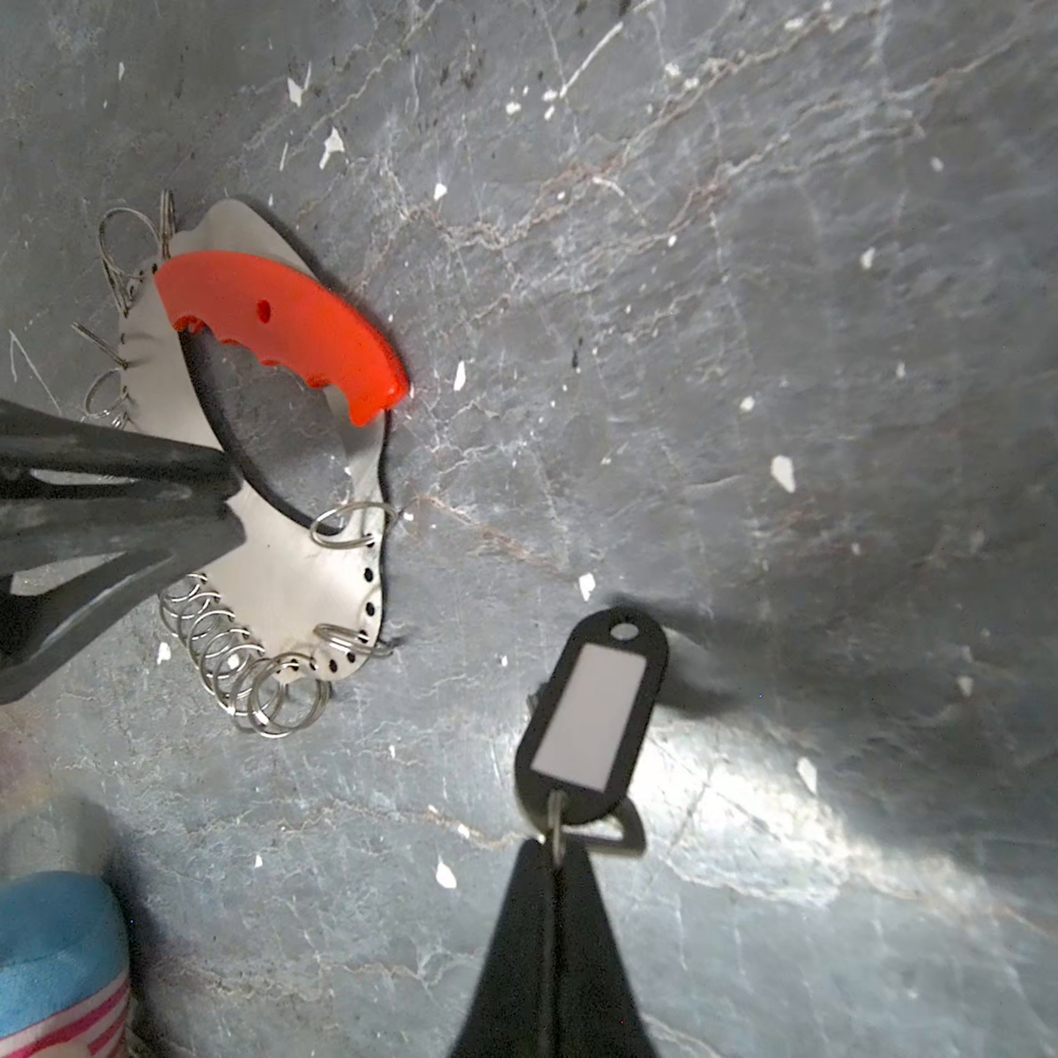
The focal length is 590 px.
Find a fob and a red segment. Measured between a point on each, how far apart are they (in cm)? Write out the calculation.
Fob: at (585, 733), depth ≈ 11.2 cm
Red segment: at (268, 310), depth ≈ 18.9 cm
Gap in the image plane ≈ 14.0 cm
Depth gap = 18.9 - 11.2 = 7.7 cm
Straight-line distance = sqrt(gap in the image plane^2 + depth gap^2) = sqrt(14.0^2 + 7.7^2) = 16.0 cm
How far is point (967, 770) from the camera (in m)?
0.105
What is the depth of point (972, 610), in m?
0.102
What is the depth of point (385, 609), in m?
0.178
